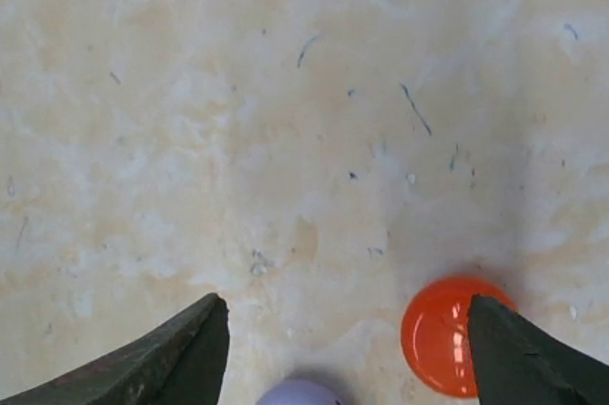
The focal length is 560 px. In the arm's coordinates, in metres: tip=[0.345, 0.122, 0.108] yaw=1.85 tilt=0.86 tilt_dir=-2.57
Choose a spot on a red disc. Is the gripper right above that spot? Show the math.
Red disc: at (434, 324)
Spot straight below the gripper: (425, 263)
Gap right in the image ≈ 0.008 m
Gap up in the image ≈ -0.022 m
Image right, in the arm's axes = (cos(yaw), sin(yaw)) = (cos(1.85), sin(1.85)) = (-0.276, 0.961)
Image up, in the arm's axes = (-sin(yaw), cos(yaw)) = (-0.961, -0.276)
Move = gap right × image right + gap up × image up = 0.008 × (-0.276, 0.961) + (-0.022) × (-0.961, -0.276) = (0.019, 0.014) m
Goal = tip + move = (0.345, 0.122) + (0.019, 0.014) = (0.364, 0.136) m
Distance to move = √(0.019² + 0.014²) = 0.024 m
Lined up (within 0.02 m)? 0.024 ≥ 0.02, so no
